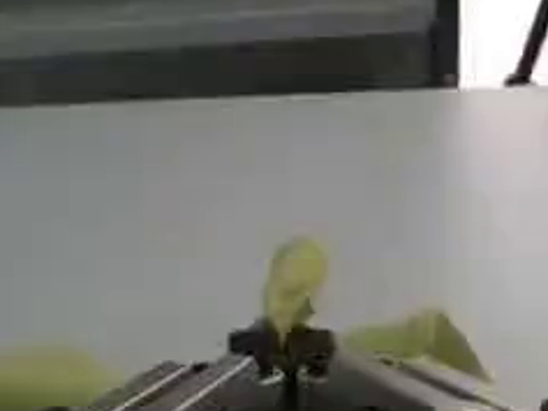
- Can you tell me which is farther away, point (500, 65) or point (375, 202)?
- point (500, 65)
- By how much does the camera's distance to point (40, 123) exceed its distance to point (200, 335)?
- 25.1 cm
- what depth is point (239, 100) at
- 57.1 cm
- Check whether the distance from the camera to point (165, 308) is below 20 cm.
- nope
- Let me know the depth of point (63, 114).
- 58.8 cm
